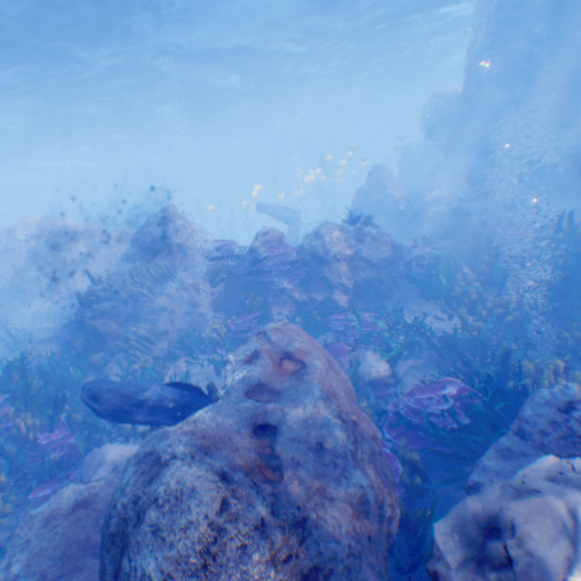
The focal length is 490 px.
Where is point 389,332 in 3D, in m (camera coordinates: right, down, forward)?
(2.16, 0.99, 11.43)

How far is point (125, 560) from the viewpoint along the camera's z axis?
3.81 m

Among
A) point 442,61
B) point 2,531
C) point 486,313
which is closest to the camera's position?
point 2,531

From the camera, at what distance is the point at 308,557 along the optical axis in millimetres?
4100

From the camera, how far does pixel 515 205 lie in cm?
2112

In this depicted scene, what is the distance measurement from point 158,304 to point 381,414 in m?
6.87

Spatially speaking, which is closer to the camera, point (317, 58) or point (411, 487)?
point (411, 487)

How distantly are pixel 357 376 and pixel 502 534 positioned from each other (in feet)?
23.0

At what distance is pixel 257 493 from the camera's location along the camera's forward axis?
4.32 m

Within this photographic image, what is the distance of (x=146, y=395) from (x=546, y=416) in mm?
5515

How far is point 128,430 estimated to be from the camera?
986 cm

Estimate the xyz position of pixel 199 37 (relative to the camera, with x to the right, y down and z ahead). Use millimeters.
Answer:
(-4593, -12390, 23825)

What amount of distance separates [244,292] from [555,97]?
1593 centimetres

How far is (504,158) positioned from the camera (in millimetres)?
23791

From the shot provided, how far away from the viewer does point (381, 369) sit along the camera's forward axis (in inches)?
404

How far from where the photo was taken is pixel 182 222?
50.3 ft

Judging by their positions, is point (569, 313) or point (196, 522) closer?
point (196, 522)

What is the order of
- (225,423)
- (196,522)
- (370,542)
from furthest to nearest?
1. (225,423)
2. (370,542)
3. (196,522)

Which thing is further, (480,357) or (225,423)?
(480,357)

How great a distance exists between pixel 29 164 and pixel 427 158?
38425mm

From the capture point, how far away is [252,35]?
83.2 feet

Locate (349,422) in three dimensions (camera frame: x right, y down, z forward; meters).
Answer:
(0.70, 1.66, 6.16)

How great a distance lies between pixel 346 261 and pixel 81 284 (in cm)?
1323
